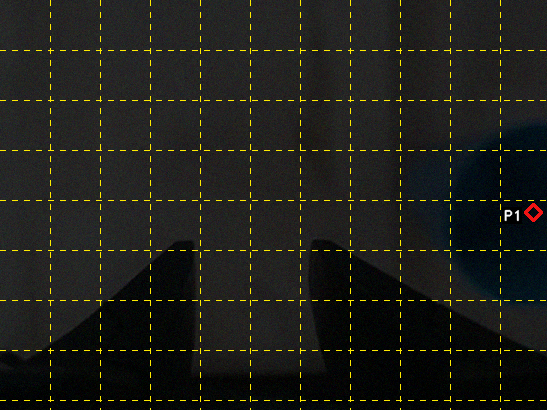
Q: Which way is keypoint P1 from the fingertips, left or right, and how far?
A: right 16.3 centimeters
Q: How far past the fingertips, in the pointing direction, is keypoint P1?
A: around 15.1 centimeters
